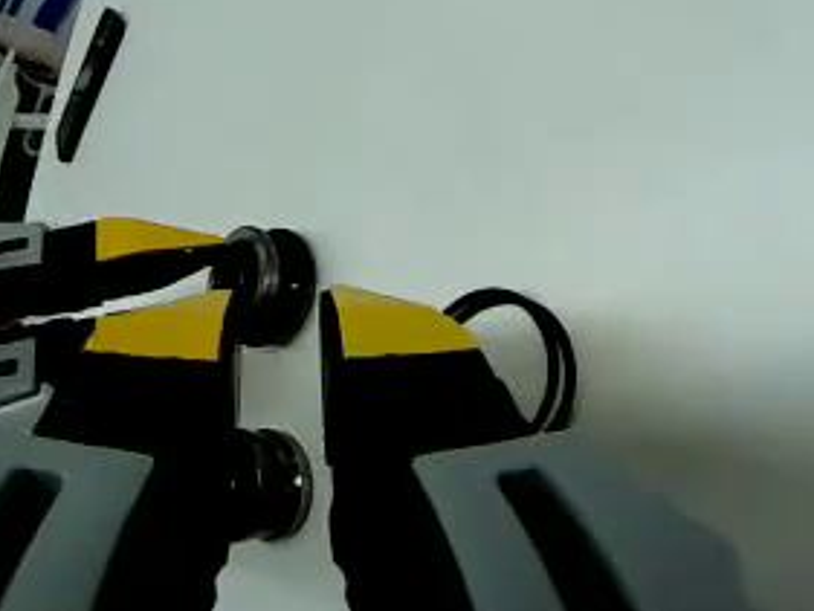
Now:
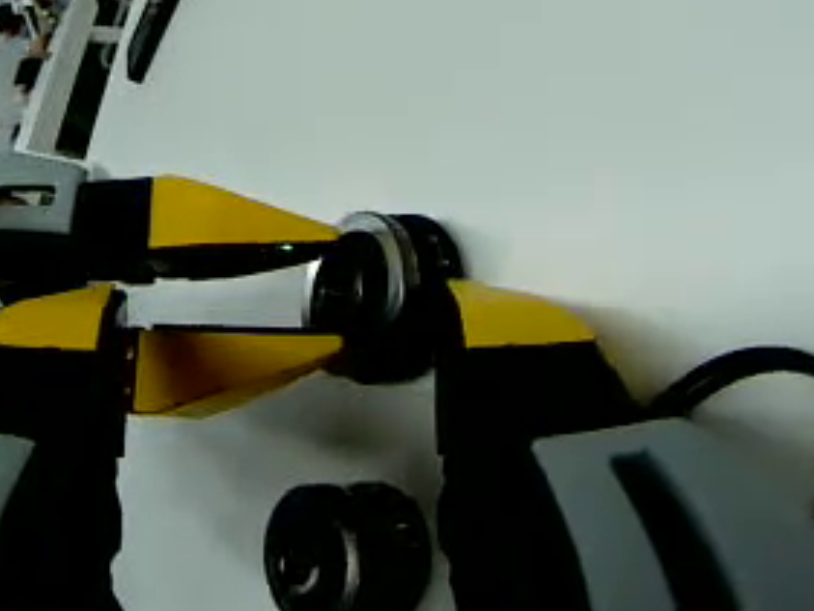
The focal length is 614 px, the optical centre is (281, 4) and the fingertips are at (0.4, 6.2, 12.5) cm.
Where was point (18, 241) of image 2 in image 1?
[3, 279]
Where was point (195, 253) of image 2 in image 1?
[125, 262]
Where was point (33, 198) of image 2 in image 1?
[12, 248]
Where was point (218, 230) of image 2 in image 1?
[148, 249]
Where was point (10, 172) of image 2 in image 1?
out of view
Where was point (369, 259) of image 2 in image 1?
[248, 261]
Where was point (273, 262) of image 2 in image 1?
[182, 269]
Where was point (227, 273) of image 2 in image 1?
[152, 287]
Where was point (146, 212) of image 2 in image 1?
[93, 246]
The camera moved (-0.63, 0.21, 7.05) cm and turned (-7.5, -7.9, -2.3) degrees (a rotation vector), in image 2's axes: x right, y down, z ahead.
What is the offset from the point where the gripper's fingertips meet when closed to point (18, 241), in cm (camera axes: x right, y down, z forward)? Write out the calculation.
Match in image 1: (3, 279)
Lens distortion: too large to triangulate
Depth ~ 14.6 cm
Right of the camera ~ -7.1 cm
Down from the camera ~ 6.4 cm
Offset = (right, down, depth) - fingertips = (-7.1, 6.4, 14.6) - (0.4, 6.2, 12.5) = (-7.5, 0.2, 2.1) cm
Would closing now pinch that exact spot? no
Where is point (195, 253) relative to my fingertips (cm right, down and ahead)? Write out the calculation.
Match in image 1: (125, 262)
Lens distortion: too large to triangulate
Depth ~ 14.1 cm
Right of the camera ~ -2.1 cm
Down from the camera ~ 6.1 cm
Offset = (right, down, depth) - fingertips = (-2.1, 6.1, 14.1) - (0.4, 6.2, 12.5) = (-2.5, -0.1, 1.6) cm
Would closing now pinch that exact spot? no
